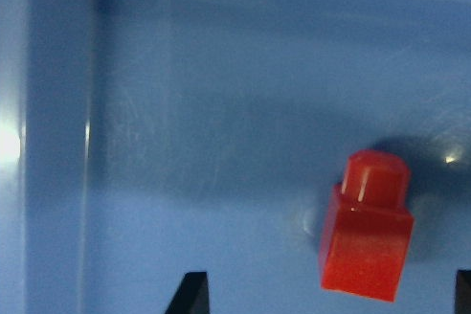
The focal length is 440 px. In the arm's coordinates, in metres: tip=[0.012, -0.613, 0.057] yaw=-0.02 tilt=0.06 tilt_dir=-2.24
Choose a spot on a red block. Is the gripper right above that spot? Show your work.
Red block: pixel (366, 225)
Spot straight below the gripper: (332, 252)
Gap right in the image: about 0.014 m
Gap up in the image: about 0.012 m
Image right, in the arm's axes = (cos(yaw), sin(yaw)) = (cos(-0.02), sin(-0.02)) = (1.000, -0.020)
Image up, in the arm's axes = (-sin(yaw), cos(yaw)) = (0.020, 1.000)
Move = gap right * image right + gap up * image up = 0.014 * (1.000, -0.020) + 0.012 * (0.020, 1.000) = (0.014, 0.012) m
New position = tip + move = (0.012, -0.613) + (0.014, 0.012) = (0.026, -0.601) m
Distance to move = sqrt(0.014^2 + 0.012^2) = 0.018 m
Lined up (within 0.02 m)? 0.018 < 0.02, so yes
